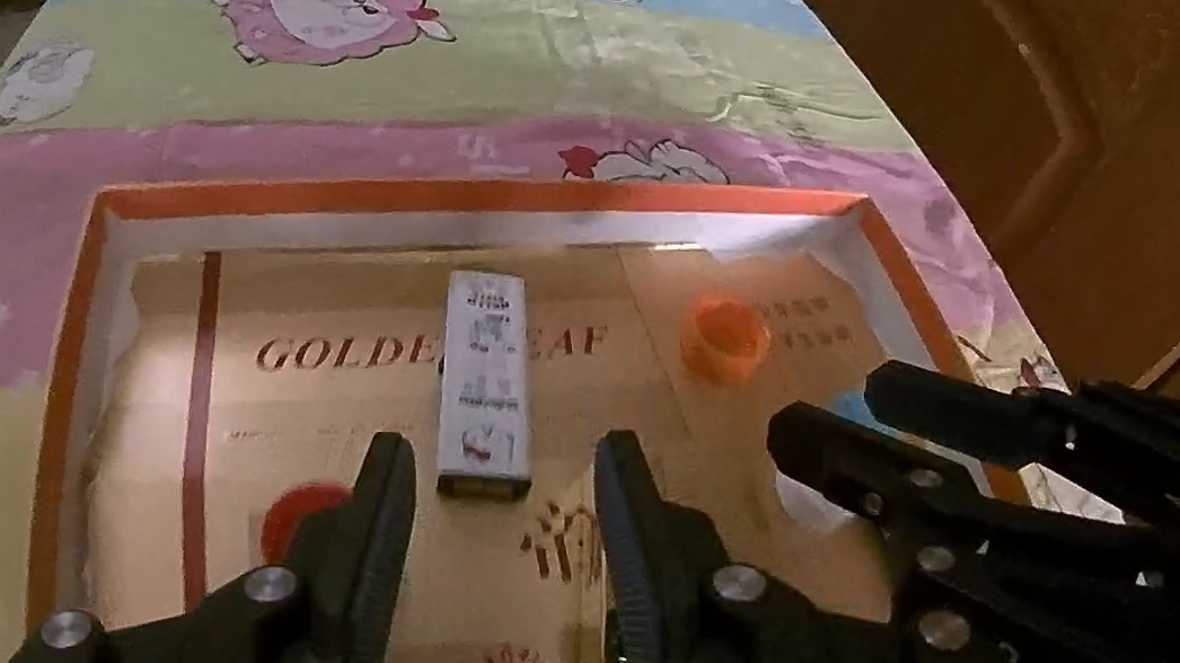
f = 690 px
Q: will need to grip the long white packet near (x=486, y=382), how wide is it
A) 0.009 m
B) 0.005 m
C) 0.015 m
D) 0.026 m
A: D
Q: Which is farther away in this picture, the orange cup near (x=725, y=342) or the shallow orange-rimmed box near (x=91, y=274)?
A) the shallow orange-rimmed box
B) the orange cup
A: B
Q: Taking depth into account, what's the distance between the long white packet near (x=486, y=382) and the shallow orange-rimmed box near (x=91, y=274)?
A) 0.350 m
B) 0.125 m
C) 0.209 m
D) 0.587 m
A: B
Q: what depth is the long white packet near (x=486, y=382) at
A) 0.105 m
B) 0.195 m
A: B
